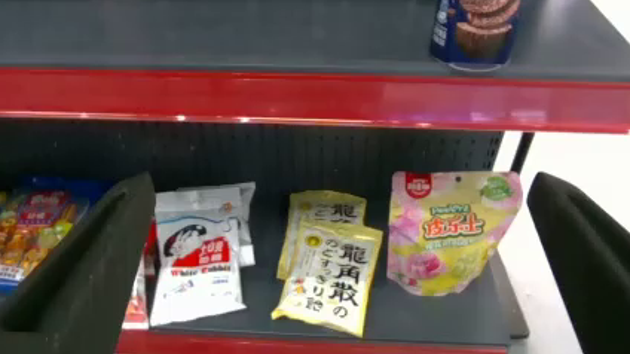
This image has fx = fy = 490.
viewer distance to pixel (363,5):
19 inches
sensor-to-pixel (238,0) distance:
20 inches
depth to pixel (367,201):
34 inches
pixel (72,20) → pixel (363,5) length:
11 inches
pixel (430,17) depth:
18 inches
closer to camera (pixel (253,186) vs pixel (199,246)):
pixel (199,246)
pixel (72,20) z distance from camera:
19 inches
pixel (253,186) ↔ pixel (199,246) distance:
7 inches
